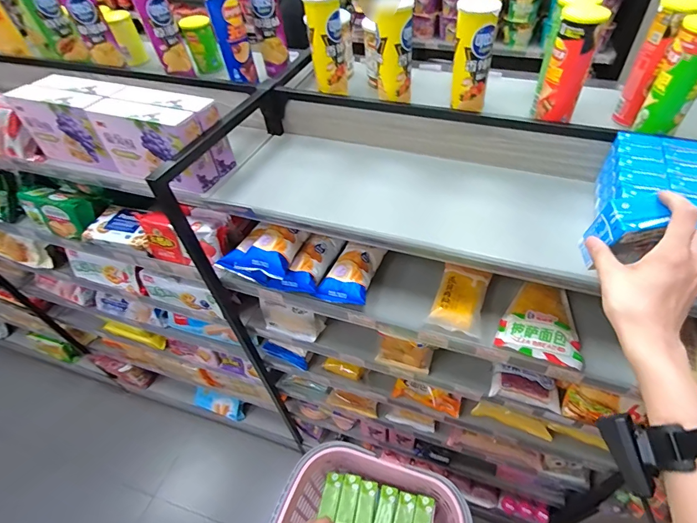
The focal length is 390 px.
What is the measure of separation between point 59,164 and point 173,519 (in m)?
1.430

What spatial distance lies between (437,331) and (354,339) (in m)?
0.244

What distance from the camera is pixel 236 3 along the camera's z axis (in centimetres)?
81.7

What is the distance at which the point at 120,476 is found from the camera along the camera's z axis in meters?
1.700

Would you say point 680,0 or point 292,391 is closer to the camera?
point 680,0

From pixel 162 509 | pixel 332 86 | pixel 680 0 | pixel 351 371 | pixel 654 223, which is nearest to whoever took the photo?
pixel 654 223

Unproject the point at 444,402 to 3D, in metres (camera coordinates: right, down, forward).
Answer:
(0.239, 0.347, 0.933)

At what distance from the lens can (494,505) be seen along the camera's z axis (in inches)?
49.96

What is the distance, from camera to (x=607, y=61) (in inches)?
59.94

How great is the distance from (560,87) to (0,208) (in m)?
1.205

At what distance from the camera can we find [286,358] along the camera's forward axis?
41.36 inches

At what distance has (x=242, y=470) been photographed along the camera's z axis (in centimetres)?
168.3

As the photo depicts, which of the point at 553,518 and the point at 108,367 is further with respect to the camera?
the point at 108,367

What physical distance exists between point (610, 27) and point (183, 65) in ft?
5.269

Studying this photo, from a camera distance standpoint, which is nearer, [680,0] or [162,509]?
[680,0]

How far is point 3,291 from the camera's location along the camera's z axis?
144.2 centimetres

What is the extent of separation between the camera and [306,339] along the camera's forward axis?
0.914m

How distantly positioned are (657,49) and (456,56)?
0.340 metres

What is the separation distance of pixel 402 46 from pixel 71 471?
6.758 ft

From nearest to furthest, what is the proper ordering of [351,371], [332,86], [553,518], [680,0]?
1. [680,0]
2. [332,86]
3. [351,371]
4. [553,518]

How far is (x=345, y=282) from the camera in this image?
0.737 meters

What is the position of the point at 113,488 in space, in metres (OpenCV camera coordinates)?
(-0.927, 0.910, 1.661)

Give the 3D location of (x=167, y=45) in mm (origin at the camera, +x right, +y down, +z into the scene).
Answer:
(-399, -484, 906)
